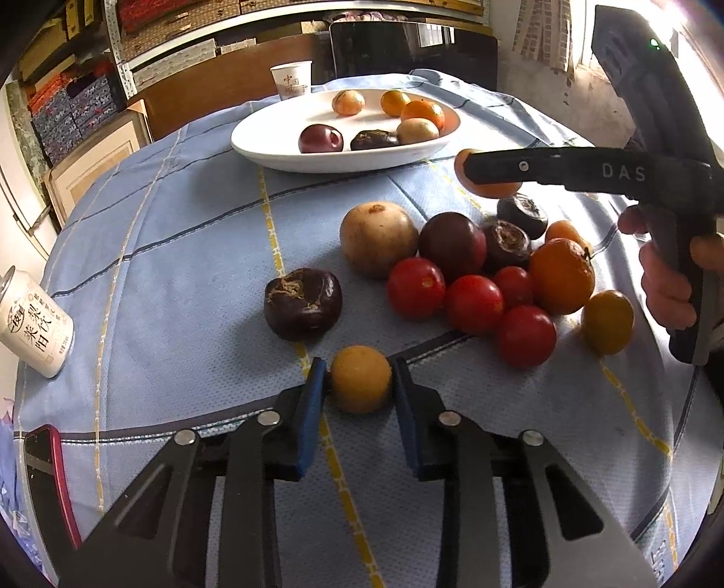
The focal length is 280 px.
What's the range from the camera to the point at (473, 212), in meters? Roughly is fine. 0.20 meters
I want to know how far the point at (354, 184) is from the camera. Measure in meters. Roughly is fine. 0.22 meters
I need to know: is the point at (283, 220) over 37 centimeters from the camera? no
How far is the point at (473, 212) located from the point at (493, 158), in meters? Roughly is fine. 0.07 meters
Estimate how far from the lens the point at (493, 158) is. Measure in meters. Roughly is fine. 0.12 meters
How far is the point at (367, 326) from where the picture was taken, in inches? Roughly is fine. 6 inches
